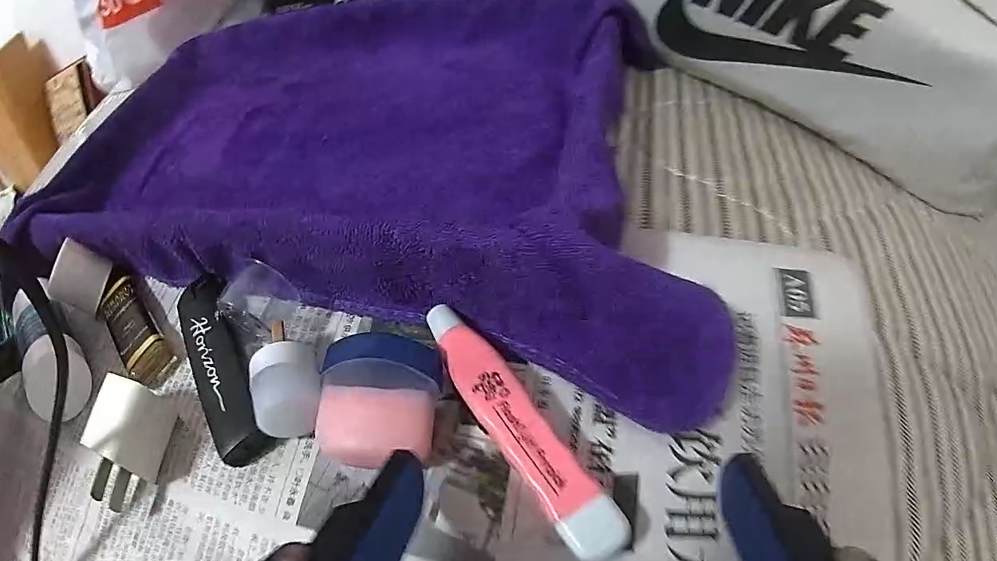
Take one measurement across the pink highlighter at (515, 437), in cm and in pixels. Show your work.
Real span ≈ 1.4 cm
Edge pixels: (500, 450), (542, 417)
Span in pixels = sqrt((542 - 500)^2 + (450 - 417)^2) = 53 px
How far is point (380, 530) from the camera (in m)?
0.082
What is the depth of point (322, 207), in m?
0.182
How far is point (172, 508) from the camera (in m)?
0.114
